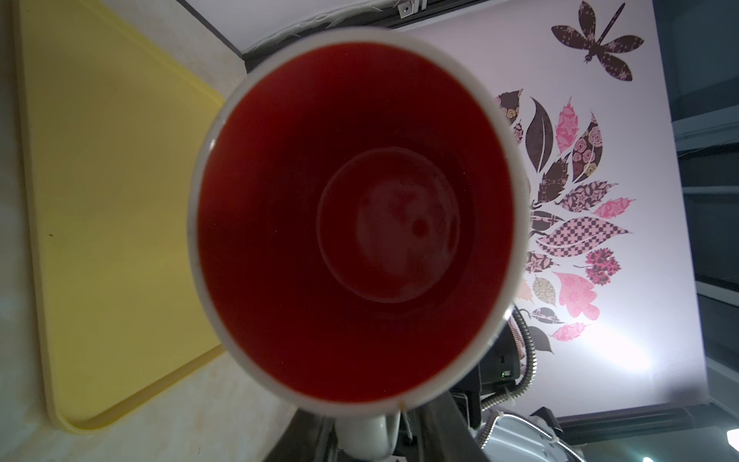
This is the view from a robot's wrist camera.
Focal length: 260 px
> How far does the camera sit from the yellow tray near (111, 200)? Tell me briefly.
25.1 cm or so.
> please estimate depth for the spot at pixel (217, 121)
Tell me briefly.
About 6.6 cm.
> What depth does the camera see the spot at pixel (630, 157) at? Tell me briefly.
Maybe 61.1 cm.
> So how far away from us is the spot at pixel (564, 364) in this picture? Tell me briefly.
Approximately 65.7 cm.
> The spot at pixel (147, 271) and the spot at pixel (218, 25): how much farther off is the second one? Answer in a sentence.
It's 25.6 cm farther away.
